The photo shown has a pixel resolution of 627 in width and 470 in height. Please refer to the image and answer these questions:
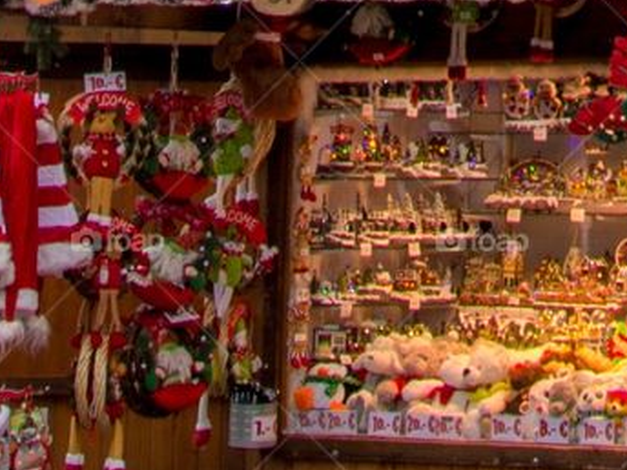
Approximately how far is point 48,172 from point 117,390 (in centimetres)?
120

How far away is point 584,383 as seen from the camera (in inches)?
357

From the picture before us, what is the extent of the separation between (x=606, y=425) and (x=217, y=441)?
2.94 m

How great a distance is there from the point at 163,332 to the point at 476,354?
1.51 m

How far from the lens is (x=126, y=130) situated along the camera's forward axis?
915 centimetres

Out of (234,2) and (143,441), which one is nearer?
(234,2)

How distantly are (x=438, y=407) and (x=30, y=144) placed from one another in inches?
91.7

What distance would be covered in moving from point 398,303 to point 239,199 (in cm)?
132

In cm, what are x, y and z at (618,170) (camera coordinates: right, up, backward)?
(161, 34, -1032)

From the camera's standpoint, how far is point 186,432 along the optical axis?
434 inches

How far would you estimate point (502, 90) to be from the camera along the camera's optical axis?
33.8 ft

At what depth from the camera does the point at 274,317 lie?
10398mm

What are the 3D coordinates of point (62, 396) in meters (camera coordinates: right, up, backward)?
(-1.35, -0.88, -10.76)

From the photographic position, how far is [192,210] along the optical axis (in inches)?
366

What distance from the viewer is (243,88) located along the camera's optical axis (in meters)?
9.69

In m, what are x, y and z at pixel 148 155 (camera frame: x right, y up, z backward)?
(-0.76, 0.37, -9.20)

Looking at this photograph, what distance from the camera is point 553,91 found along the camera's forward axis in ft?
33.1

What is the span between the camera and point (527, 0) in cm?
846

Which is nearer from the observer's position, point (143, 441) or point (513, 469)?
point (513, 469)

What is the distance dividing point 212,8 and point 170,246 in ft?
5.48
